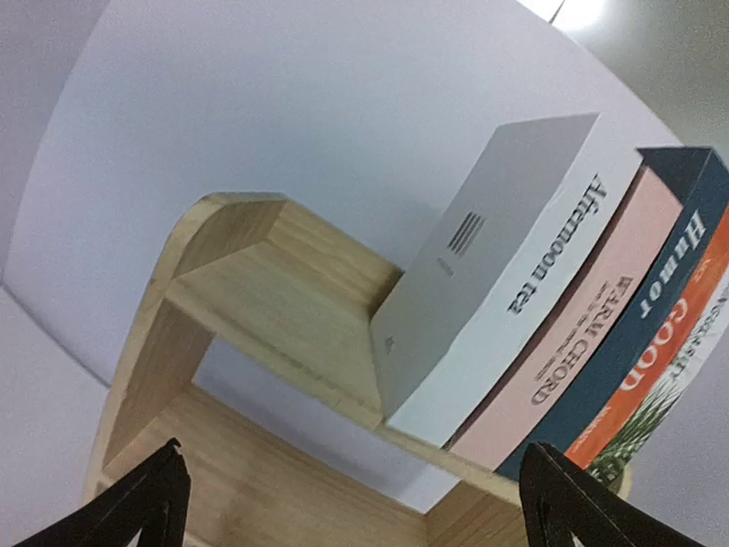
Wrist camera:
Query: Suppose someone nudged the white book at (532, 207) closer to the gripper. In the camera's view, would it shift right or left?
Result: Left.
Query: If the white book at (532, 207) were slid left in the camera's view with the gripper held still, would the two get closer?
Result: Yes.
